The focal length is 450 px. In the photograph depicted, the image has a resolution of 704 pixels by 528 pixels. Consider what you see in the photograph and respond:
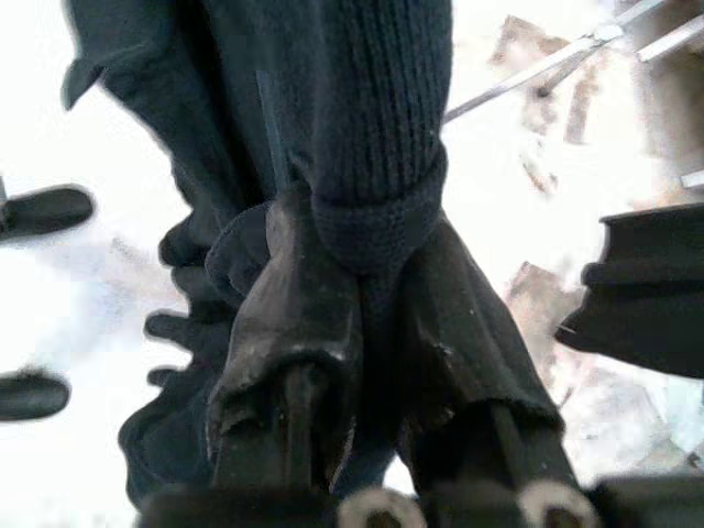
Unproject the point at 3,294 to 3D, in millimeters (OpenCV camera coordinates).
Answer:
(-525, 51, 664)

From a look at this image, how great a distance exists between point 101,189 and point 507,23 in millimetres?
984

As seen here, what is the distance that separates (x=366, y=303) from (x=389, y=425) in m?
0.019

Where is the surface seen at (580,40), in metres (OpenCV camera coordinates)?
(0.393, -0.381, 0.767)

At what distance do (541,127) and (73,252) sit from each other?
3.345ft

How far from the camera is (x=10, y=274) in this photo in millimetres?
671

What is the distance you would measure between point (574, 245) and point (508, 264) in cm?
19.4

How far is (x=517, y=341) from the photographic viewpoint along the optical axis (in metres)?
0.060

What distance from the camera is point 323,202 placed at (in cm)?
6.0

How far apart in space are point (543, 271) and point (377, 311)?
104.1cm

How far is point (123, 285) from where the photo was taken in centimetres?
72.0

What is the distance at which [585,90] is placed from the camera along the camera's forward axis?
44.55 inches

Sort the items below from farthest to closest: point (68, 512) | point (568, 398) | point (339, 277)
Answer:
point (568, 398)
point (68, 512)
point (339, 277)

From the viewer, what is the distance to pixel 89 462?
66.5 centimetres

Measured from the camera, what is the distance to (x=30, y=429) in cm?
64.8

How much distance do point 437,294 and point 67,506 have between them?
81.1cm

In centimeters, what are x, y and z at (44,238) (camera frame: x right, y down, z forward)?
(-48.5, -3.5, 69.4)

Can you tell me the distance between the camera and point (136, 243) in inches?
29.10

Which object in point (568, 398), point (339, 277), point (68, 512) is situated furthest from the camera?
point (568, 398)

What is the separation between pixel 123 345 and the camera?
704 mm

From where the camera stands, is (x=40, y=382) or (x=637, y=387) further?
(x=637, y=387)

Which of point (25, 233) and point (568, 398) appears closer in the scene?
point (25, 233)

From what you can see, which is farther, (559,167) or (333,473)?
(559,167)
